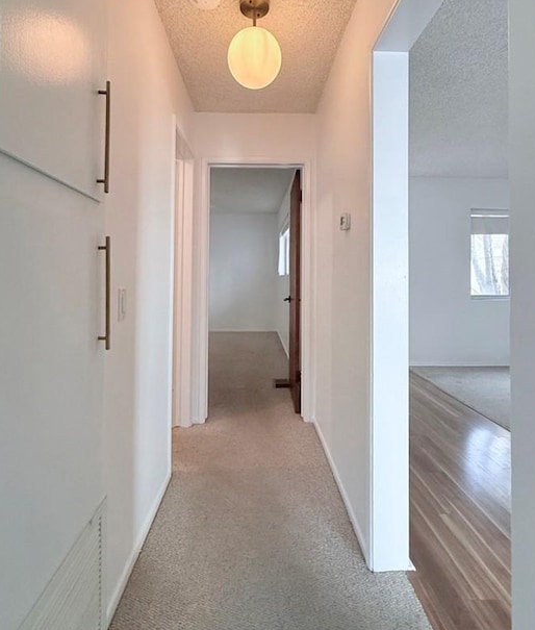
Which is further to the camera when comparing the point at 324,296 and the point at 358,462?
the point at 324,296

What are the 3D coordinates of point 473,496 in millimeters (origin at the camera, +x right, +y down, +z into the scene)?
(1121, 989, 2102)

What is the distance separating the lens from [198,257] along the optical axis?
10.4 feet

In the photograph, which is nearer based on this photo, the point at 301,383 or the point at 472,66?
the point at 472,66

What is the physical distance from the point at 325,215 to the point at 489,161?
10.8 ft

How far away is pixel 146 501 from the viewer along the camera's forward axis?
181cm

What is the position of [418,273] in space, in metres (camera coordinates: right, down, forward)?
(2.14, -0.59, 5.53)

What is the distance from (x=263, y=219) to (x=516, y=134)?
8490 mm

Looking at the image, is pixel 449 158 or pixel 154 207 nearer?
pixel 154 207

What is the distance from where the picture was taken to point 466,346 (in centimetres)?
564

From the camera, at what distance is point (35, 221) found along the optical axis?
801 millimetres

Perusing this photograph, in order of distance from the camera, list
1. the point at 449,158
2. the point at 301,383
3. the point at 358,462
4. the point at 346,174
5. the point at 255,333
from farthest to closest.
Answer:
1. the point at 255,333
2. the point at 449,158
3. the point at 301,383
4. the point at 346,174
5. the point at 358,462

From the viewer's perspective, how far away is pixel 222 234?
8.95 meters

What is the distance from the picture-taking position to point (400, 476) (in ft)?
5.14

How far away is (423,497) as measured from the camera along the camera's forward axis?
2092 mm

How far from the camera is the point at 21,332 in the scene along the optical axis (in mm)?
747

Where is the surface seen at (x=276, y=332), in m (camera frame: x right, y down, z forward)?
(0.20, 0.41, 8.98)

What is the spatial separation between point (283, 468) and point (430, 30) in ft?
8.94

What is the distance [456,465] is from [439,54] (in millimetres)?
2640

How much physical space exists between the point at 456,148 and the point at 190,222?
3.23 m

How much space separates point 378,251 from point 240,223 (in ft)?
25.0

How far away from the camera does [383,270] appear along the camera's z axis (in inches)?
62.3

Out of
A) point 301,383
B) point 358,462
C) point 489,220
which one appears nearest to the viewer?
point 358,462
